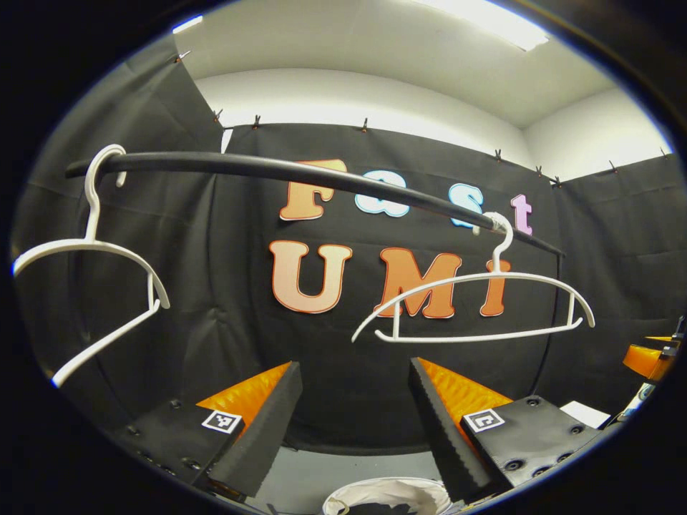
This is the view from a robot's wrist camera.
Report the point-to-point distance between the point at (441, 184) and the black rail seen at (298, 170). Report lengths in centimetres. Return JSON. Answer: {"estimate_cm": 106.5}
How far does the point at (346, 433) lie from the point of view of this shot in centimetres? Return JSON. Answer: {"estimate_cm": 90.8}
What depth does the camera see the point at (438, 109) at in centimetres? Return JSON. Answer: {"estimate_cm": 174.5}
